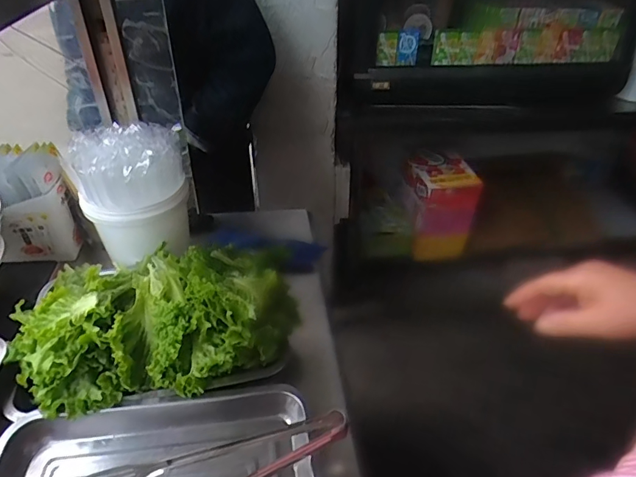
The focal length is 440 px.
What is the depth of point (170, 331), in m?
0.540
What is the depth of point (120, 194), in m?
0.643
